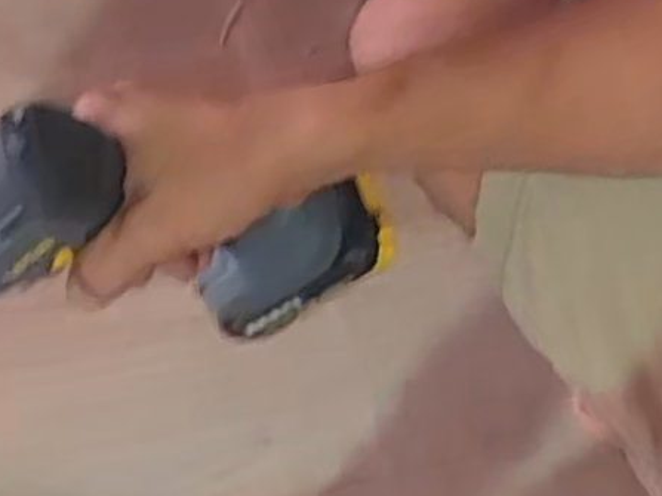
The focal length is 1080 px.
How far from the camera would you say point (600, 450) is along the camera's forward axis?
0.764m

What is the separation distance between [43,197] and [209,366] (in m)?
0.383

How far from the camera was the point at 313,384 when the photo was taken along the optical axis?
766 mm

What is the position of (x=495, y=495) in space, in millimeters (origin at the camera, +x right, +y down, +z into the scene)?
(114, 172, 763)

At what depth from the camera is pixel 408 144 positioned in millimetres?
451

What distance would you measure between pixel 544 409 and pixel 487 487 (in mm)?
68

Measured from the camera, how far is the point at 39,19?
88.9 centimetres

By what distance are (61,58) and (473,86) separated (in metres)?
0.551

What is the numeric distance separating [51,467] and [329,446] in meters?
0.196

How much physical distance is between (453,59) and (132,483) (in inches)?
17.03

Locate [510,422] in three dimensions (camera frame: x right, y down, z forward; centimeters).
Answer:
(12.5, 12.2, 76.6)

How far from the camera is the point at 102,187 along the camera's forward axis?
1.386 ft

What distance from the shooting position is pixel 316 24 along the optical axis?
867 millimetres

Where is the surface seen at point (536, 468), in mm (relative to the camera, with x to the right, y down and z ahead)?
(143, 154, 765)

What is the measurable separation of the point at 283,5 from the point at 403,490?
391 millimetres

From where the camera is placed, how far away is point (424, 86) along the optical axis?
447 mm

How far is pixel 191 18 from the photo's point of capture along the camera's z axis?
0.938 m

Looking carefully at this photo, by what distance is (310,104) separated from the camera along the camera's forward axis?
0.444 meters
